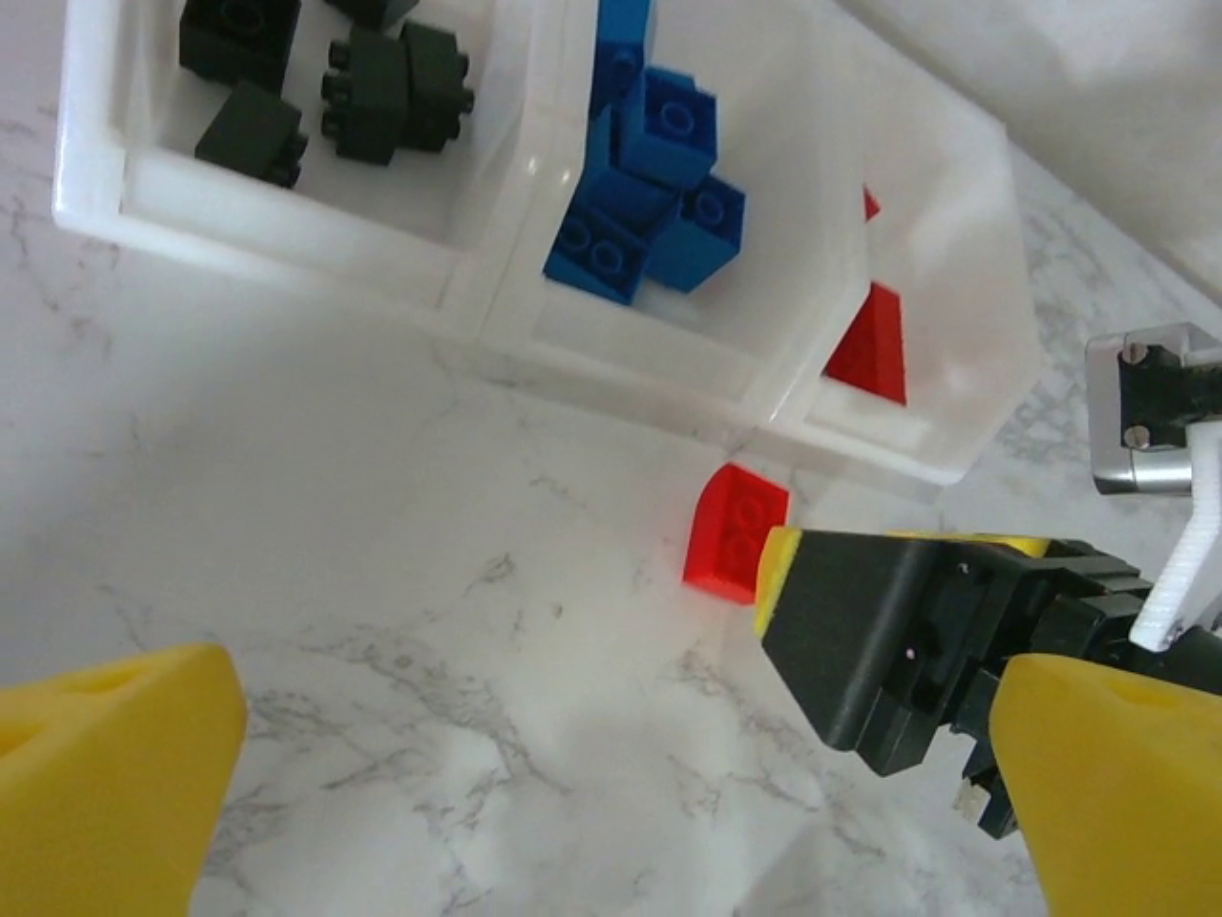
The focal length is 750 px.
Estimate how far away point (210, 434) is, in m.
0.23
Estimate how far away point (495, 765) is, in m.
0.24
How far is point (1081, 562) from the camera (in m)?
0.19
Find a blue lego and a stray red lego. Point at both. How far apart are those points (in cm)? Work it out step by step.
Blue lego: pixel (701, 239), depth ~ 29.8 cm
Stray red lego: pixel (739, 507), depth ~ 29.6 cm
Offset across the image ~ 10.7 cm
Depth offset = 29.8 - 29.6 = 0.2 cm
Total distance = sqrt(offset across the image**2 + depth offset**2) = sqrt(10.7**2 + 0.2**2) = 10.7 cm
